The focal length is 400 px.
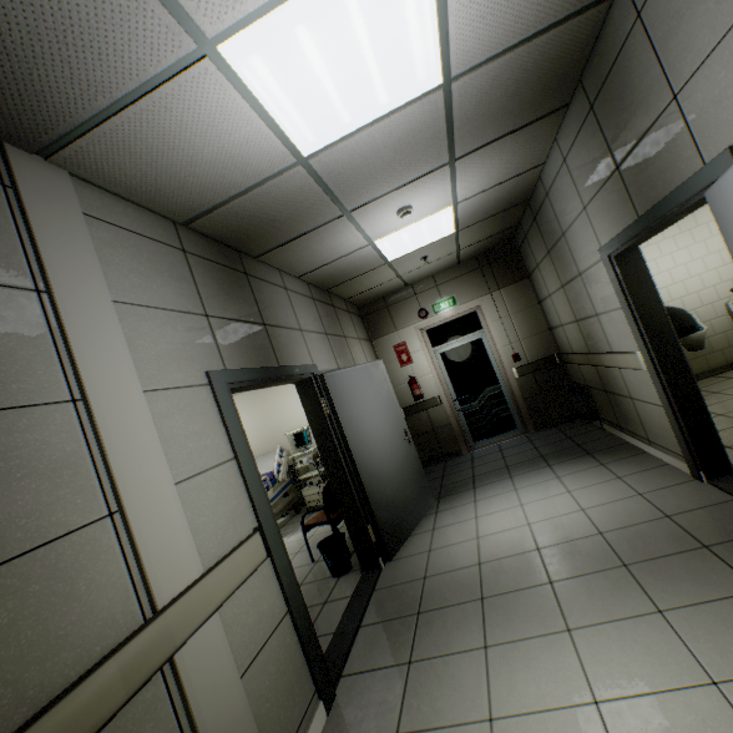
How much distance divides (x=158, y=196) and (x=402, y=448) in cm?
373

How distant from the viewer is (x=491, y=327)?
7.12 meters

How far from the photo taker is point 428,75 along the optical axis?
2276 millimetres

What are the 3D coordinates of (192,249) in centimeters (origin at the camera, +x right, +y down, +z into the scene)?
(-126, -85, 291)

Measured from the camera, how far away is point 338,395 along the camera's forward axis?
4263mm

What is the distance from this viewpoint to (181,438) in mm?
2134

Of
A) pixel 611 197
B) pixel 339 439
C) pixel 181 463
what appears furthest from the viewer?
pixel 339 439

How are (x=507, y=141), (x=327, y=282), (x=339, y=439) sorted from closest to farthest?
1. (x=507, y=141)
2. (x=339, y=439)
3. (x=327, y=282)

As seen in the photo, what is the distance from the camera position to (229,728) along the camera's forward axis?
1739 millimetres

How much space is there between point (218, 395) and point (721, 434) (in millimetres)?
4936

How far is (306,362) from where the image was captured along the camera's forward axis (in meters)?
4.15

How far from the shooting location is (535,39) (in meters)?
2.30

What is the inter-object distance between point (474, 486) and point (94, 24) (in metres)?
5.45

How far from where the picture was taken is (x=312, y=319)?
4823mm

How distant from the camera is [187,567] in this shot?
6.02 feet

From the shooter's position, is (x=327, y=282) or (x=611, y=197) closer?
(x=611, y=197)

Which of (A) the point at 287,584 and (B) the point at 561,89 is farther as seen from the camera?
(B) the point at 561,89

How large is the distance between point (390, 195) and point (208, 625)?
3359 mm

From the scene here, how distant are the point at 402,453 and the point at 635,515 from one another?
2.48m

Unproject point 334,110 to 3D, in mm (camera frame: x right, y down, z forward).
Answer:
(-181, -1470, 2282)

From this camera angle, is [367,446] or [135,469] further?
[367,446]

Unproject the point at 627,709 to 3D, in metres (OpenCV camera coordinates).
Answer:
(1.16, 1.52, 1.76)

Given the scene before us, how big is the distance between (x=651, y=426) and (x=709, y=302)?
12.5ft
